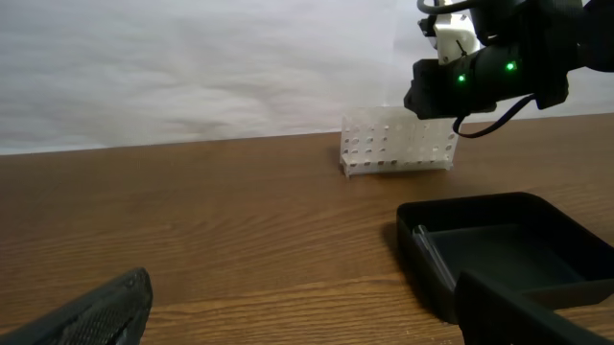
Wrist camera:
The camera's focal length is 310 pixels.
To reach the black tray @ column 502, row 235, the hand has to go right.
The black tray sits 37 cm from the camera.
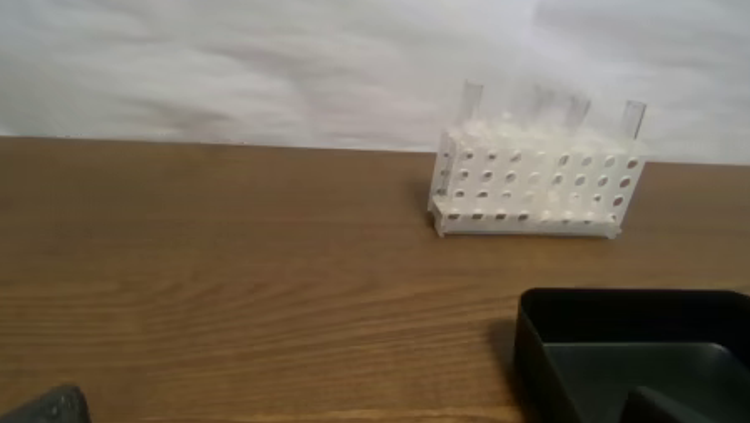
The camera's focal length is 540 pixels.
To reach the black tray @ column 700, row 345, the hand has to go right.
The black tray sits 39 cm from the camera.
